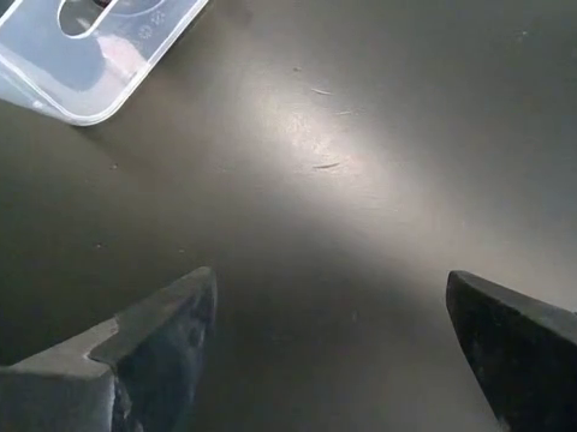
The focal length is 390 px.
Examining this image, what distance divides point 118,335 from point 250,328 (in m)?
0.13

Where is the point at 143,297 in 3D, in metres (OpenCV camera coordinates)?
(-0.073, 0.041, 0.197)

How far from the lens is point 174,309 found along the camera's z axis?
0.08 metres

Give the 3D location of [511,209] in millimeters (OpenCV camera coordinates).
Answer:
(109, -3, 187)

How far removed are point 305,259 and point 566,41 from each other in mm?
173

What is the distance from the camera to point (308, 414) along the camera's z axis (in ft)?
0.61

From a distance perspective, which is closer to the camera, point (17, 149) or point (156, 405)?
point (156, 405)

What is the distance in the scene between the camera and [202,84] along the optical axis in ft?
0.68

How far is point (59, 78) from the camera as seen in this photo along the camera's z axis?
0.16 m

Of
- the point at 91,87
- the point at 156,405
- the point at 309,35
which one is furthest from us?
the point at 309,35

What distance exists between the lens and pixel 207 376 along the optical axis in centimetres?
19.1

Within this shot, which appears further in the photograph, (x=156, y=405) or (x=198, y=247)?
(x=198, y=247)

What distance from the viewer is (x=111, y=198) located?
20.4 centimetres

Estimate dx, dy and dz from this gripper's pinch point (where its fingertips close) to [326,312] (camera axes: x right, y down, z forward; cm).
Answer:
(0.6, 2.8, 8.1)

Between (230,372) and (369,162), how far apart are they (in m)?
0.12

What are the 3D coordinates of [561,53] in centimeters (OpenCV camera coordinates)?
(13.9, -8.3, 19.3)

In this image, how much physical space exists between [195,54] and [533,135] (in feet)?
0.58

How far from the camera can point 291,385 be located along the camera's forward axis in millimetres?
188

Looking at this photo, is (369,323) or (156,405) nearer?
(156,405)

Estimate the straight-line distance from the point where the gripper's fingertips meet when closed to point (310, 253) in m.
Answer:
0.08

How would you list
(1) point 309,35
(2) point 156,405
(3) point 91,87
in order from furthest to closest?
(1) point 309,35 → (3) point 91,87 → (2) point 156,405

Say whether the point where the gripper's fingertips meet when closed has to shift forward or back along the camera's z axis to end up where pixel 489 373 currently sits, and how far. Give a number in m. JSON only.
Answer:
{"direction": "back", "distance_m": 0.023}

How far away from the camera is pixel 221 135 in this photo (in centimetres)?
20.2

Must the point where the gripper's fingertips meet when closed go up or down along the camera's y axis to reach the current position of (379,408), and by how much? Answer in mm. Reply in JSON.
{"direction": "down", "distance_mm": 73}

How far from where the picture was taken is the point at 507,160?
0.623 feet

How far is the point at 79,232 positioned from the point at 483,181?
20.7cm

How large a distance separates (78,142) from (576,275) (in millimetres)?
260
